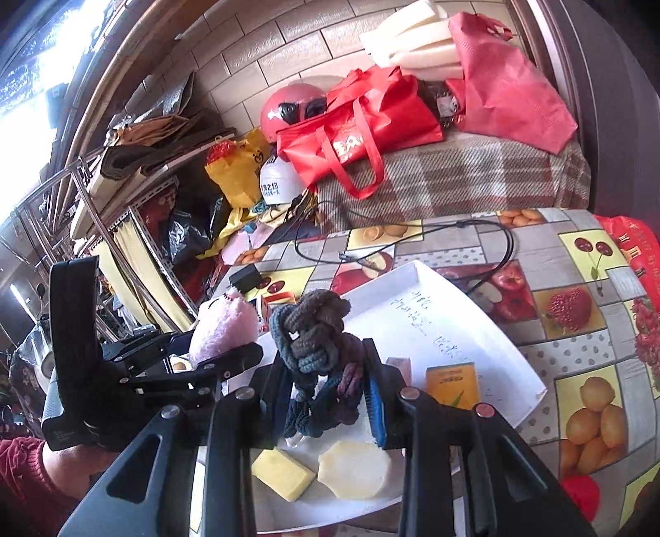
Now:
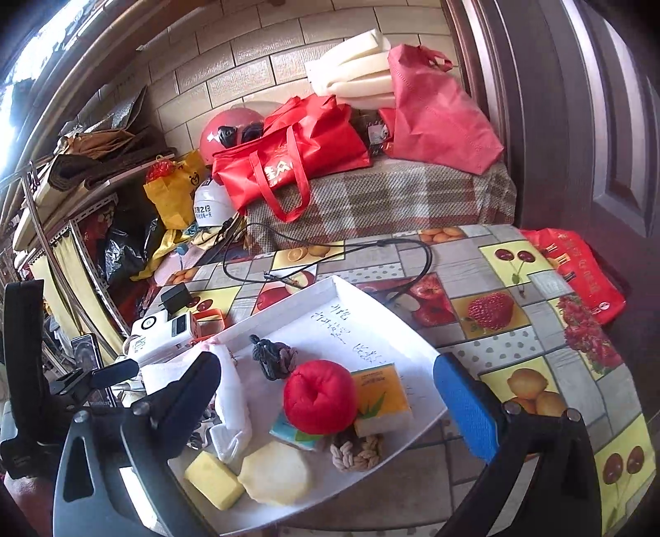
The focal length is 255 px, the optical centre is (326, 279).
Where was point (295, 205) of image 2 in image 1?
[368, 182]
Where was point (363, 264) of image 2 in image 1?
[443, 246]
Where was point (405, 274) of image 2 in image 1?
[486, 259]
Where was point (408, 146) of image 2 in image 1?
[481, 119]
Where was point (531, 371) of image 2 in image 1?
[601, 380]
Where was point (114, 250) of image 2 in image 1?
[178, 232]
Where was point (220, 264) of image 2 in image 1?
[291, 244]
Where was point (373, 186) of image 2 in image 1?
[449, 162]
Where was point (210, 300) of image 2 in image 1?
[282, 282]
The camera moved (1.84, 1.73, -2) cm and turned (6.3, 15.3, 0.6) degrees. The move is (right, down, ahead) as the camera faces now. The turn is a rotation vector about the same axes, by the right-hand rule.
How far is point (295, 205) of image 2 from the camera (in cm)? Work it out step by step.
In image 1: (368, 182)
Lens distortion: too large to triangulate
Depth by eye ≈ 61.6 cm
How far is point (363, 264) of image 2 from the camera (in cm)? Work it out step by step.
In image 1: (443, 246)
Lens distortion: too large to triangulate
Depth by eye ≈ 47.9 cm
